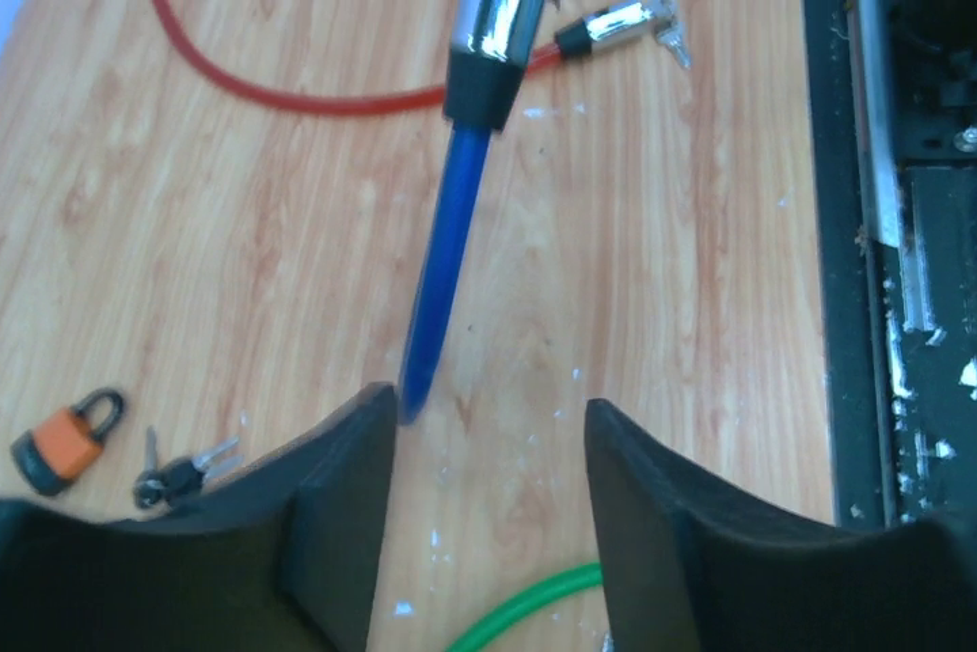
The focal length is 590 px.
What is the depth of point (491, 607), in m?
0.318
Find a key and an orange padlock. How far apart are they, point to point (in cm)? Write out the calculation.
Key: at (147, 488), depth ~ 36.7 cm
Orange padlock: at (59, 448), depth ~ 38.1 cm
Offset across the image ~ 7.0 cm
Depth offset = 38.1 - 36.7 = 1.4 cm
Total distance = sqrt(offset across the image**2 + depth offset**2) = sqrt(7.0**2 + 1.4**2) = 7.1 cm
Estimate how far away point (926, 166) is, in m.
0.346
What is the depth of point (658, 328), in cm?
34.8
